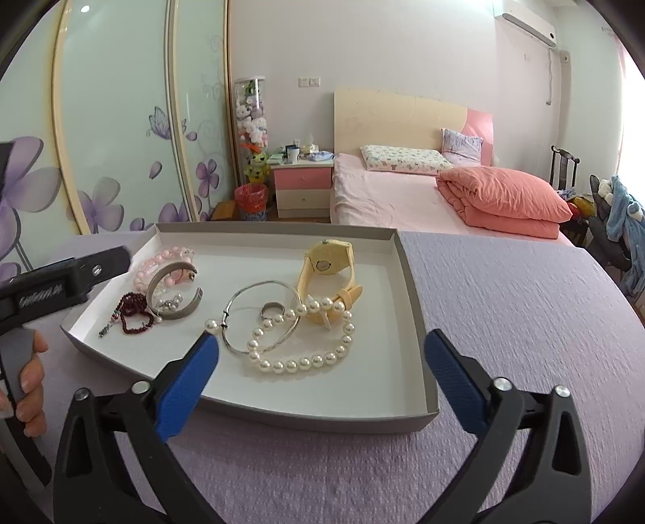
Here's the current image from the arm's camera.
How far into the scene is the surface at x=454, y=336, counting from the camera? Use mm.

About 187 millimeters.

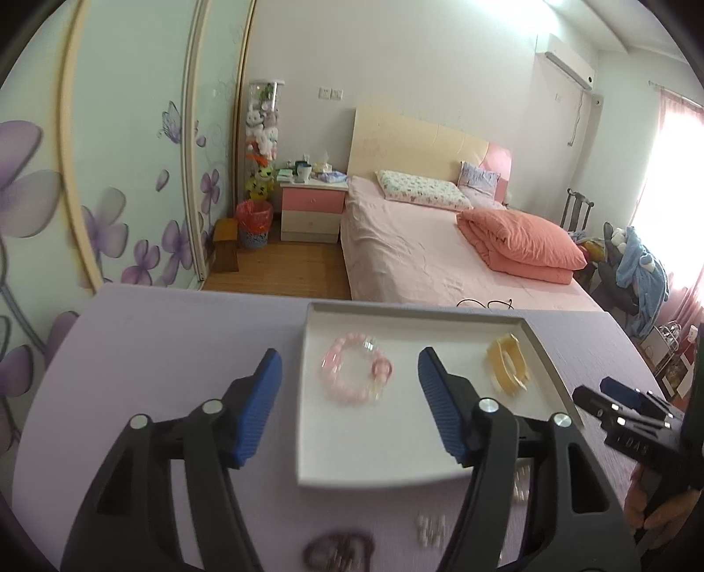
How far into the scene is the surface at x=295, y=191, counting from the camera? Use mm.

About 1738 millimeters.

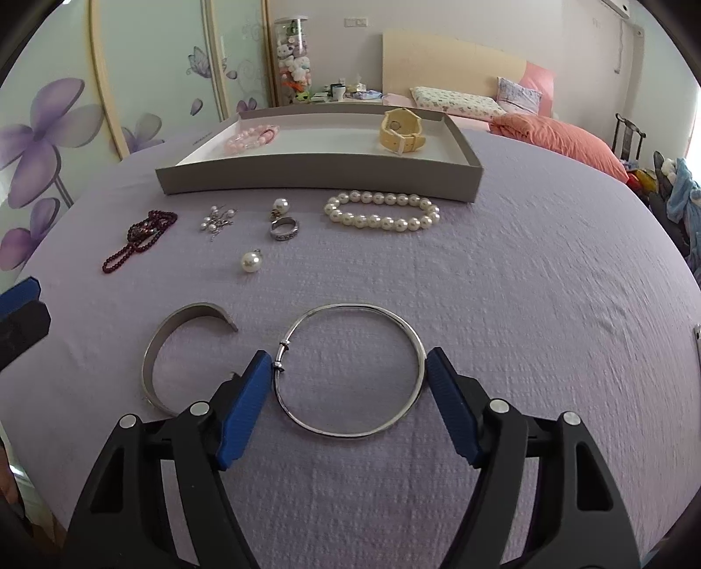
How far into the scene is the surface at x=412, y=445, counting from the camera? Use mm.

About 98 millimeters.

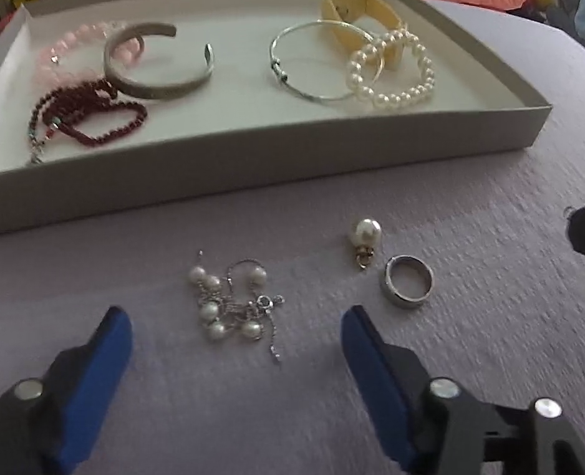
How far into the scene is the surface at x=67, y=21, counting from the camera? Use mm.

About 221 millimeters.

